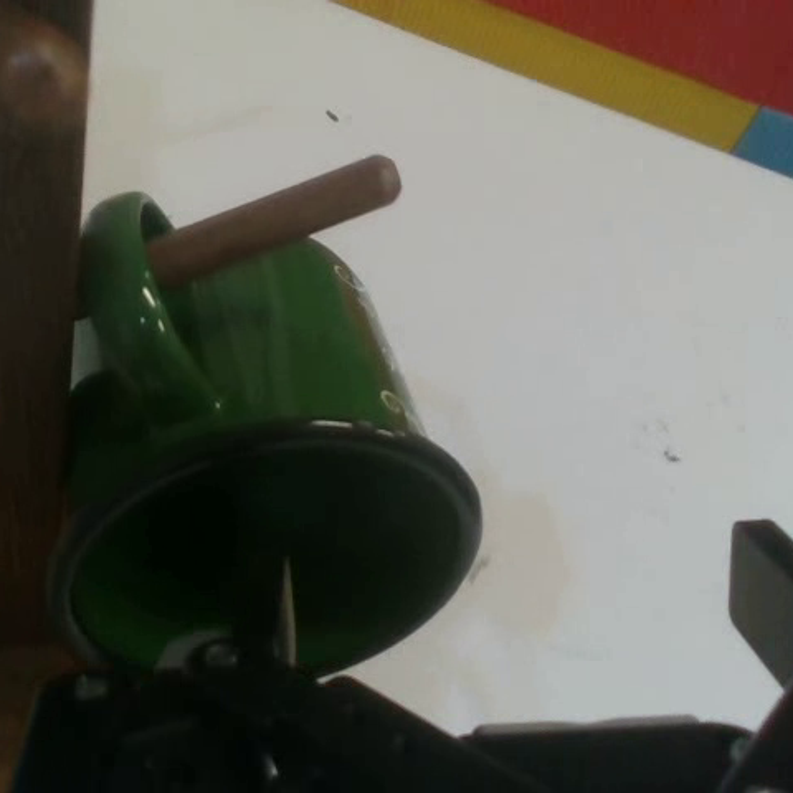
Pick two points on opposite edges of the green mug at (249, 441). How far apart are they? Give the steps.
Actual span ≈ 7.8 cm
Edge pixels: (72, 424), (455, 461)
Span in the image = √((455 − 72)² + (461 − 424)²) = 385 px
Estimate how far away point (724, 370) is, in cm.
42.6
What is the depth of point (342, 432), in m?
0.18
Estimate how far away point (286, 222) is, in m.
0.18
